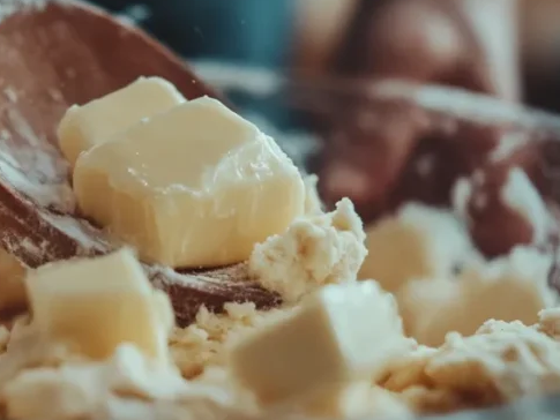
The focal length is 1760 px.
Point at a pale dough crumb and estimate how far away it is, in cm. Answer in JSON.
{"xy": [312, 253], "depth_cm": 34.0}
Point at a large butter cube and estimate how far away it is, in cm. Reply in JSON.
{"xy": [189, 185], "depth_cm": 33.9}
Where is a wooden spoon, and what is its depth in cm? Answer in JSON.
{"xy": [21, 106], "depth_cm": 38.3}
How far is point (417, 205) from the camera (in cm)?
43.9
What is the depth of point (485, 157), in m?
0.43
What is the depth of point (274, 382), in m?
0.29
